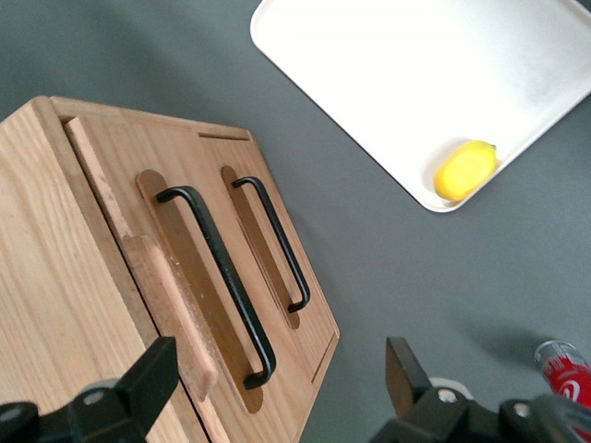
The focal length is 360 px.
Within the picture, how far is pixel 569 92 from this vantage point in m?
0.407

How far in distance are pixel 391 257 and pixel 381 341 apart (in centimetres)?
13.3

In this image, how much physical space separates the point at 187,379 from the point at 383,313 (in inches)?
13.72

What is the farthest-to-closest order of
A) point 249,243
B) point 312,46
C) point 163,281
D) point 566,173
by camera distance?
point 312,46 > point 566,173 > point 249,243 > point 163,281

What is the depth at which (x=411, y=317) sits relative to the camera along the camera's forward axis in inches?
20.30

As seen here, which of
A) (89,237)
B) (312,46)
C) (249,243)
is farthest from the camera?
(312,46)

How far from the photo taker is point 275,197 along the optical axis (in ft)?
1.707

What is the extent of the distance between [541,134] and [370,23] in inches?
9.84

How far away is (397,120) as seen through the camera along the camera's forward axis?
1.529 ft

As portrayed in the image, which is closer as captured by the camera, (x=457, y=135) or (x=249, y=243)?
(x=249, y=243)

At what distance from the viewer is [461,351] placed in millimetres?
503

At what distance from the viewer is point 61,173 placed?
0.720 feet

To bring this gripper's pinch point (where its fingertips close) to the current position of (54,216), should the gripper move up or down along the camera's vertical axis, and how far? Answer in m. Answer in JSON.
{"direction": "up", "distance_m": 0.057}

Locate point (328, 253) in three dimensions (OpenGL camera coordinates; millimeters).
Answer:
(42, -47, -534)

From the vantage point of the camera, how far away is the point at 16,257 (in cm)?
24.6

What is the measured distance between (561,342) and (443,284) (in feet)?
0.531

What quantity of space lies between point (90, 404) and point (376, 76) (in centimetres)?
46.7

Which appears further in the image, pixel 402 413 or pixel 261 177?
pixel 261 177

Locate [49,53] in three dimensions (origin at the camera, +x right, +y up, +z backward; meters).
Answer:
(-0.438, 0.295, -0.615)

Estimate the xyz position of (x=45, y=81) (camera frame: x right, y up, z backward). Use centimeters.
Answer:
(-45.5, 25.1, -63.0)

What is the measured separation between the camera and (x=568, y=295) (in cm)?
44.9

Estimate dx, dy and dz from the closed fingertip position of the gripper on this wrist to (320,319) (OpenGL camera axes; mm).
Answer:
(39, -85, -347)

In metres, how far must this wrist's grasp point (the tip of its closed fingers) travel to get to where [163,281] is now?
0.139

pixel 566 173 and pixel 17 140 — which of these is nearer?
pixel 17 140

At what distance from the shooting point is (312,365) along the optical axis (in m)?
0.426

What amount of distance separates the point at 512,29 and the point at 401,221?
0.862 ft

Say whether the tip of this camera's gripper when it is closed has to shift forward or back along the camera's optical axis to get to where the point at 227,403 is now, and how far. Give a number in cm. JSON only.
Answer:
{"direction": "forward", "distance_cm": 10.3}
